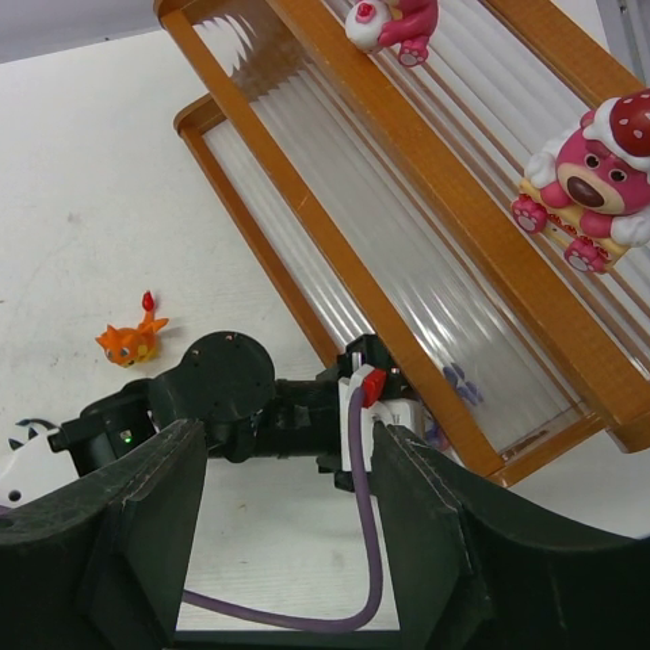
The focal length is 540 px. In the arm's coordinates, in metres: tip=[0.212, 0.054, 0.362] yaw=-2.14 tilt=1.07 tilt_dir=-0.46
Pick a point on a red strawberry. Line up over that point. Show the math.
Red strawberry: pixel (641, 115)
Going straight down, the gripper lands at: (338, 412)
Gap right in the picture ≈ 0.108 m
Gap up in the picture ≈ 0.083 m
Picture right, in the arm's axes = (cos(yaw), sin(yaw)) = (cos(-2.14), sin(-2.14)) = (-0.539, -0.842)
Picture up, in the arm's axes = (-sin(yaw), cos(yaw)) = (0.842, -0.539)
Move = gap right × picture right + gap up × picture up = 0.108 × (-0.539, -0.842) + 0.083 × (0.842, -0.539) = (0.012, -0.136) m
New position = tip + move = (0.212, 0.054) + (0.012, -0.136) = (0.224, -0.082) m
Length of the move = √(0.012² + (-0.136)²) = 0.137 m
Lined up before moving (within 0.02 m)? 0.137 ≥ 0.02, so no
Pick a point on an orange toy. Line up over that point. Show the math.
Orange toy: pixel (126, 345)
Going straight down, the gripper lands at: (338, 412)
Gap right in the picture ≈ -0.212 m
Gap up in the picture ≈ 0.066 m
Picture right, in the arm's axes = (cos(yaw), sin(yaw)) = (cos(-2.14), sin(-2.14)) = (-0.539, -0.842)
Picture up, in the arm's axes = (-sin(yaw), cos(yaw)) = (0.842, -0.539)
Move = gap right × picture right + gap up × picture up = -0.212 × (-0.539, -0.842) + 0.066 × (0.842, -0.539) = (0.170, 0.143) m
New position = tip + move = (0.212, 0.054) + (0.170, 0.143) = (0.382, 0.197) m
Length of the move = √(0.170² + 0.143²) = 0.222 m
Lined up before moving (within 0.02 m)? 0.222 ≥ 0.02, so no
